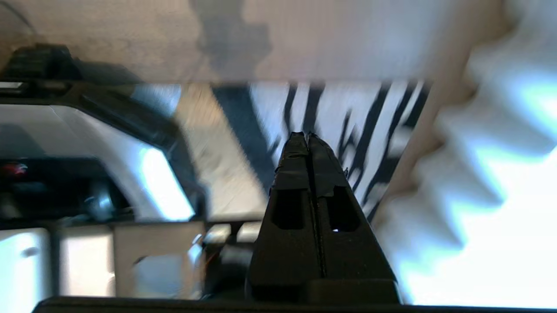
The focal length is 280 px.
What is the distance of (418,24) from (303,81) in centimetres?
30.4

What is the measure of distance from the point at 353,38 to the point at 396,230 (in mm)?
709

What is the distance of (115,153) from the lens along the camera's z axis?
1.583ft

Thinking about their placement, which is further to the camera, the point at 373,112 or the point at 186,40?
the point at 373,112

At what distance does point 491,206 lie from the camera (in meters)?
0.733

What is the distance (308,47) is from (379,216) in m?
0.734

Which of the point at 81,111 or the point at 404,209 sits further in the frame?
the point at 404,209

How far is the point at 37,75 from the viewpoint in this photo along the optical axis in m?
0.487

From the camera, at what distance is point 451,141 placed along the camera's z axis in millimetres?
829

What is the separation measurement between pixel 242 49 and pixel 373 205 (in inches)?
28.57

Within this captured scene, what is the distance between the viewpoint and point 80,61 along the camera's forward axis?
0.579 metres

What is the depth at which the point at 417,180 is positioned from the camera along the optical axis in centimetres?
97.0

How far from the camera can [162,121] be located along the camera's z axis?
64.7cm

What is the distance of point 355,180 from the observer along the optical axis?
94.1cm

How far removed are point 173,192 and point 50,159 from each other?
8.44 inches

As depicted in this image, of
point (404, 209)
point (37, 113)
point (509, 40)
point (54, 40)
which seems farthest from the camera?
point (404, 209)

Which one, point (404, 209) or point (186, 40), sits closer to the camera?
point (186, 40)

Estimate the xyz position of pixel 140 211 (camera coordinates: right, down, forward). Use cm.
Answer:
(-29.4, 11.4, 58.9)

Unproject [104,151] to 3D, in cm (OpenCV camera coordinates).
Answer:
(-30.0, -1.1, 47.6)

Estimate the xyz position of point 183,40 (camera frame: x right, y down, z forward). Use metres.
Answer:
(-0.206, -0.250, 0.593)

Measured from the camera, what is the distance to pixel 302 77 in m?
0.693

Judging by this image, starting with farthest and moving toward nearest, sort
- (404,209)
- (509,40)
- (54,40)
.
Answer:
(404,209) → (509,40) → (54,40)

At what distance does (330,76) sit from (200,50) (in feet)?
1.042
